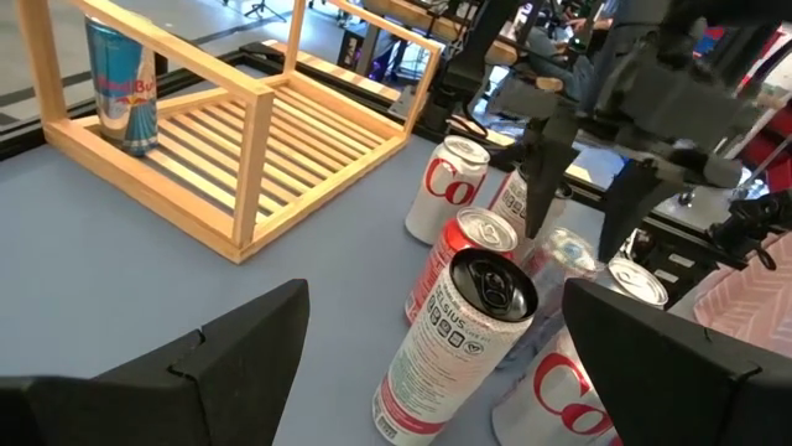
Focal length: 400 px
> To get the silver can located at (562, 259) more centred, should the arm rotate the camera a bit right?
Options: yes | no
yes
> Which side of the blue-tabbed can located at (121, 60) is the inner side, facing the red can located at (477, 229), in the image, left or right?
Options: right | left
right
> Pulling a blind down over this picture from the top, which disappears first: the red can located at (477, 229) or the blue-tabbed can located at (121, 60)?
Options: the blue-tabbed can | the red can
the blue-tabbed can
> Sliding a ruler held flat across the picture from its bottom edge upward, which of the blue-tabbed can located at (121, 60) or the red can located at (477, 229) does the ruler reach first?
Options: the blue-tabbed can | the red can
the red can
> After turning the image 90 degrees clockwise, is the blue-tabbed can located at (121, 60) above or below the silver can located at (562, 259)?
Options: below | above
above
